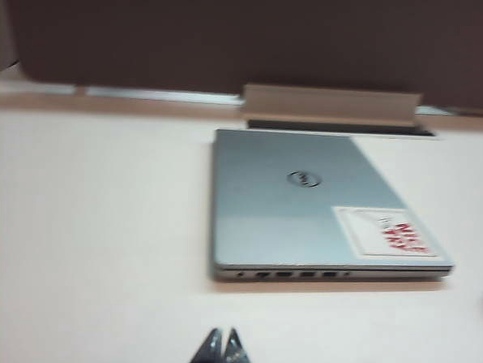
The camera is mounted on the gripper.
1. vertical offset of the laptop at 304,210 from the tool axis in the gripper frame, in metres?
down 0.13
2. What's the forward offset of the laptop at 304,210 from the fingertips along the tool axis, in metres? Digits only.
0.28
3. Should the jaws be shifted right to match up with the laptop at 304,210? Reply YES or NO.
YES
